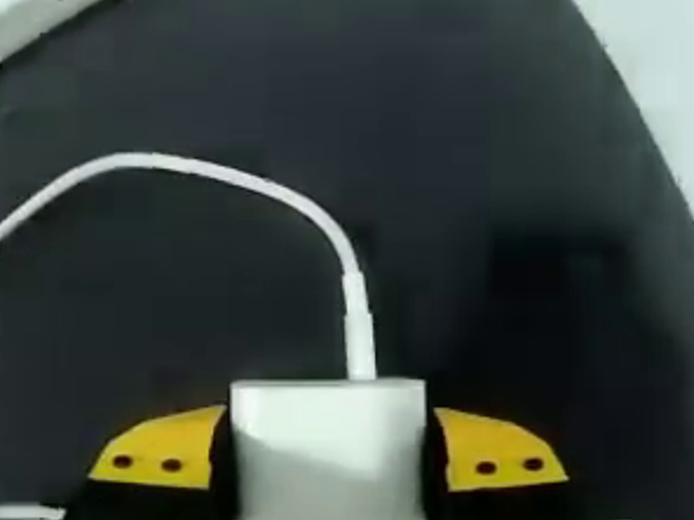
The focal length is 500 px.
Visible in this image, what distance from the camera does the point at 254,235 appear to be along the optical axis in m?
0.139

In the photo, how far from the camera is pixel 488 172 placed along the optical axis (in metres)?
0.160

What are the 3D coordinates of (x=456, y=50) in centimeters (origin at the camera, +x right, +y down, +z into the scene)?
(4.2, -7.8, 17.2)

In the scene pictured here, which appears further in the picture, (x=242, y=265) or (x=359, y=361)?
(x=242, y=265)

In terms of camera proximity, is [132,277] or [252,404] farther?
[132,277]

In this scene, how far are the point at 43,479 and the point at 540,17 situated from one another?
0.252 m

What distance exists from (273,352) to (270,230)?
0.035 metres

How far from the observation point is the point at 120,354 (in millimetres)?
123

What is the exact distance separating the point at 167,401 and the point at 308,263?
55mm

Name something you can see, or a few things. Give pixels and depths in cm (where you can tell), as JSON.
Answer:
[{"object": "small white square plastic charger", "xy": [327, 469], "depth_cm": 9.4}, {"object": "thin white charging cable", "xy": [5, 226]}]

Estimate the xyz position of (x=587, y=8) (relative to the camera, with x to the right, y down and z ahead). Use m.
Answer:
(0.120, -0.119, 0.199)

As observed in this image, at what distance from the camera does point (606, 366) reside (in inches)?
5.85

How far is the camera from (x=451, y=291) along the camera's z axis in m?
0.146

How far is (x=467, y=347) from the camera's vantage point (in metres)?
0.142

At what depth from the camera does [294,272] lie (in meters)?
0.139

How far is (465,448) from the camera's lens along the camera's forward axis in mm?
91

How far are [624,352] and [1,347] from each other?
19.7 cm
